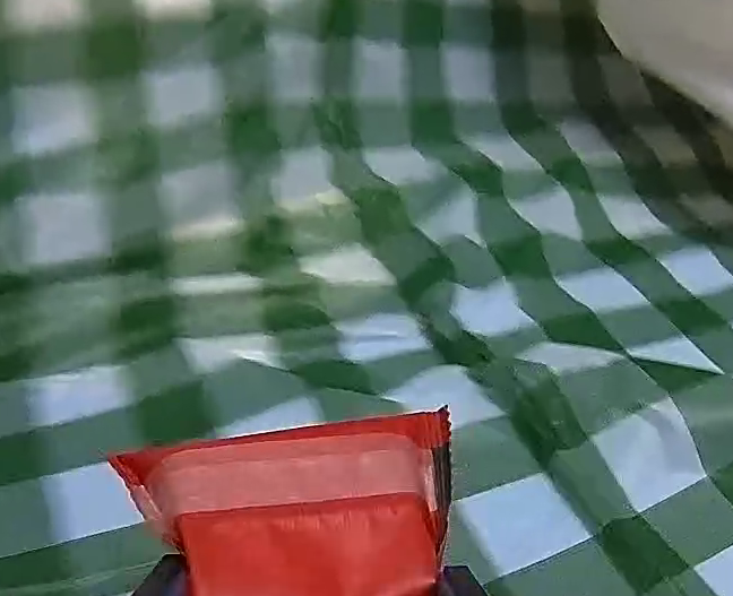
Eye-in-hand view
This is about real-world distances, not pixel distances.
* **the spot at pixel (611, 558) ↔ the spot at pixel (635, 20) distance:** 0.297 m
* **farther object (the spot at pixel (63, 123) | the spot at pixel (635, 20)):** the spot at pixel (635, 20)
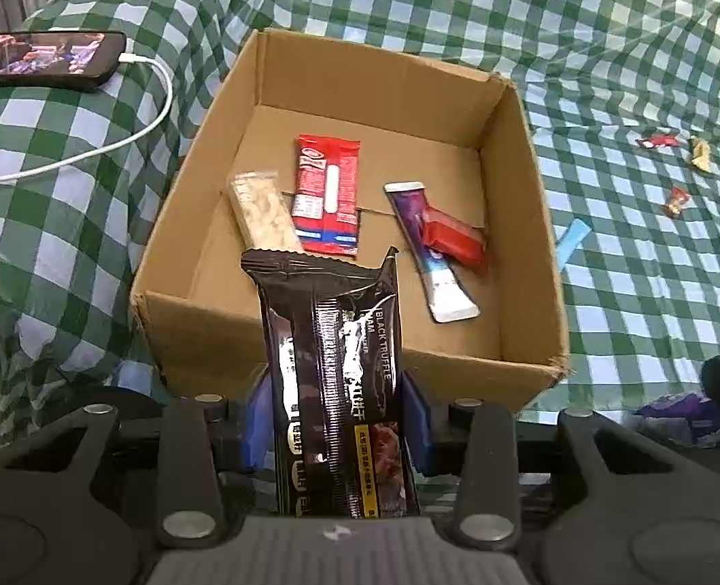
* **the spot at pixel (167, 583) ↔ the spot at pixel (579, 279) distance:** 0.524 m
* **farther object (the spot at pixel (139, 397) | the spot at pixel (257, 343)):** the spot at pixel (139, 397)
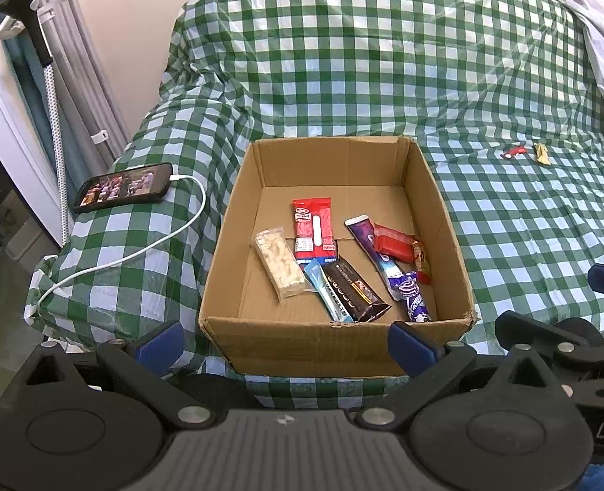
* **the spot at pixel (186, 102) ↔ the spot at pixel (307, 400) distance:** 0.604 m
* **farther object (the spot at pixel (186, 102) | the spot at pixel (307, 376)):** the spot at pixel (186, 102)
